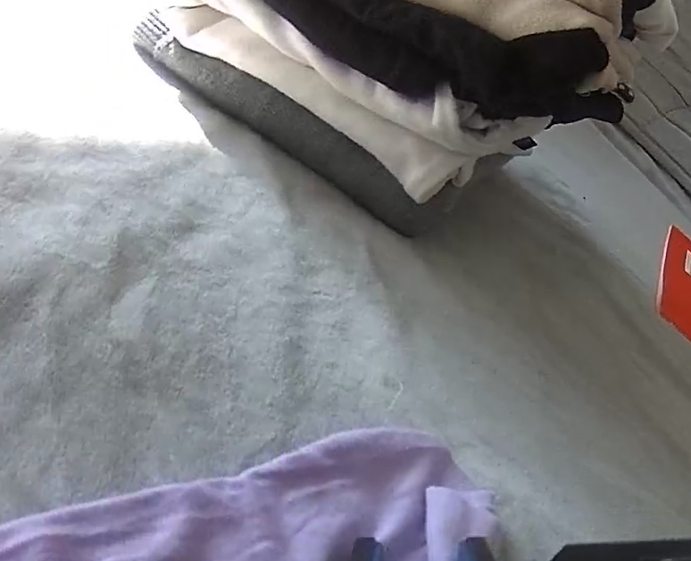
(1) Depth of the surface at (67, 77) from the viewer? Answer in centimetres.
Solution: 27.5cm
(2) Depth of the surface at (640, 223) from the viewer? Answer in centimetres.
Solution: 47.7cm
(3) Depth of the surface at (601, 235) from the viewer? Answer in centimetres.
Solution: 41.8cm
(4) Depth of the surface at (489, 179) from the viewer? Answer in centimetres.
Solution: 39.9cm
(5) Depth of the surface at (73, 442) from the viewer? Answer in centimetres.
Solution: 14.7cm
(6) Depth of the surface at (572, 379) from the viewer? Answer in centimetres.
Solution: 26.9cm
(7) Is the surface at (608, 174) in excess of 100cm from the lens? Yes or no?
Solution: No
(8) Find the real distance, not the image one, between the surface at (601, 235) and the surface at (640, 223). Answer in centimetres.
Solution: 8.3cm
